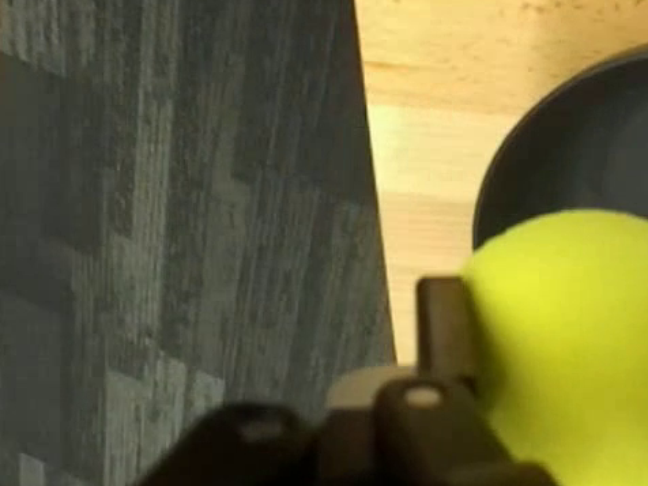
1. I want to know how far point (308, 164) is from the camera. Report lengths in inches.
59.1 in
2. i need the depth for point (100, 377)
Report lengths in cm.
194.8 cm
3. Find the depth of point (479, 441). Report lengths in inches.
4.4 in
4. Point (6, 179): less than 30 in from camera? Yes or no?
No
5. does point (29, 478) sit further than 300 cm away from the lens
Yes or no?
No
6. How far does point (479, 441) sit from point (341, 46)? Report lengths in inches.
51.3 in
